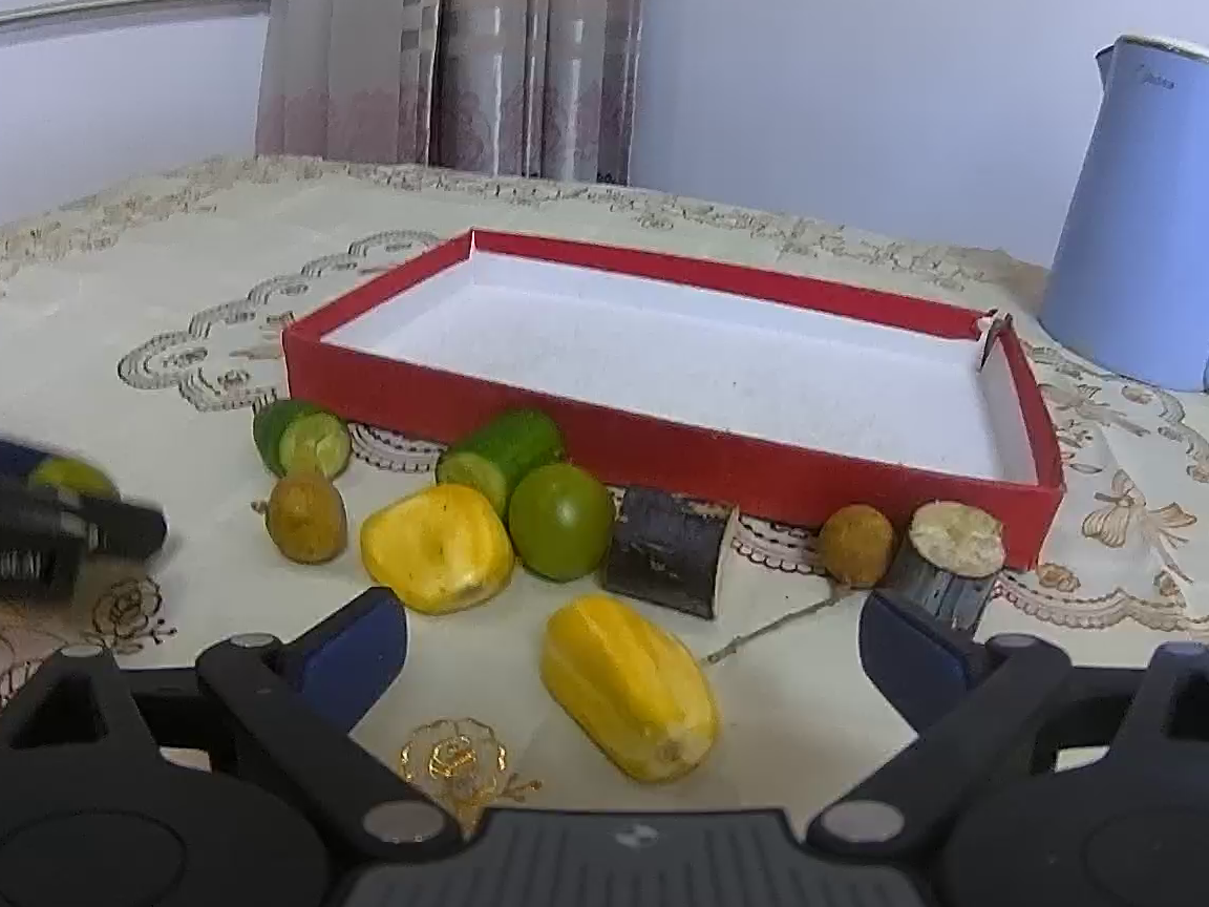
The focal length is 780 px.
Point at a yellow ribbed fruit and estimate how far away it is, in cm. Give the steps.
Position in the image: (618, 672)
Edges: (583, 729), (678, 639)
Span in the image = sqrt((678 - 583)^2 + (729 - 639)^2) = 131 px
Real span ≈ 3.3 cm
Depth = focal length * real span / span in the image = 780 * 3.3 / 131 = 19.6 cm
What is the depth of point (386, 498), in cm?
27.8
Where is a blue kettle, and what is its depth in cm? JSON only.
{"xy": [1149, 283], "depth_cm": 43.8}
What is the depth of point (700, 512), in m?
0.232
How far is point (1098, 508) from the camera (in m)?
0.302
